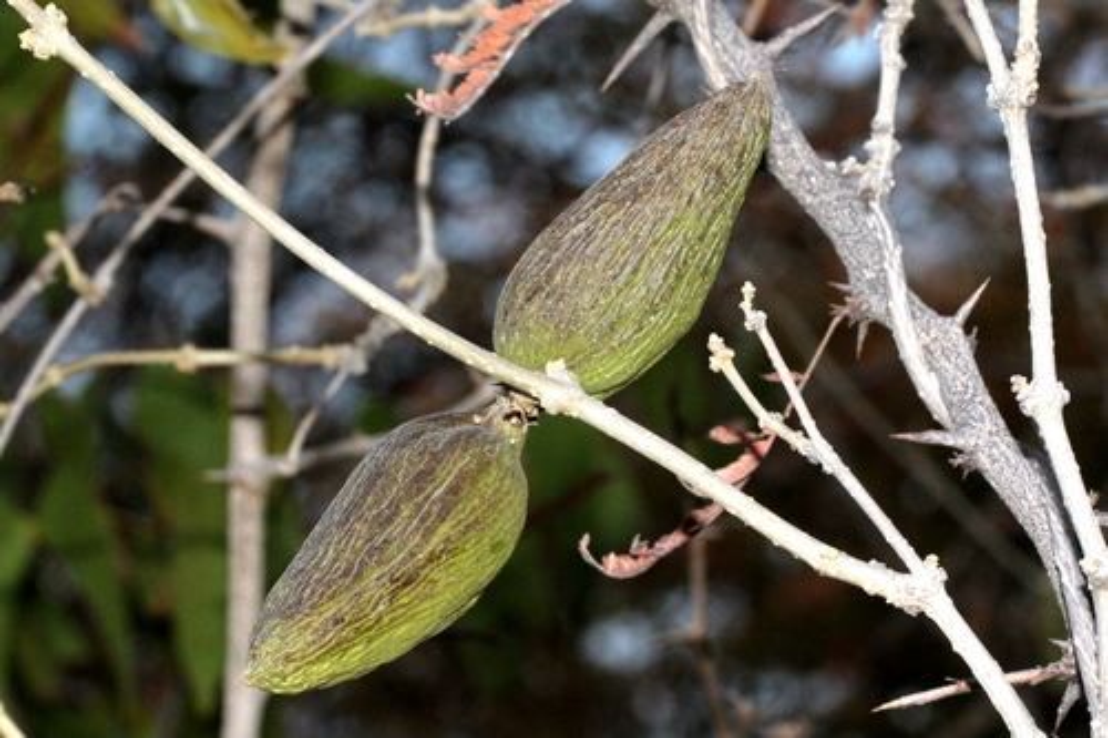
The point at column 561, row 282 is at a depth of 36.4 cm.
The thorn at column 639, row 45 is more remote from the camera than the green seed pod at column 637, row 249 by 6.4 cm.
The camera sees the dried leaf at column 648, row 550 at a depth of 38.2 cm.
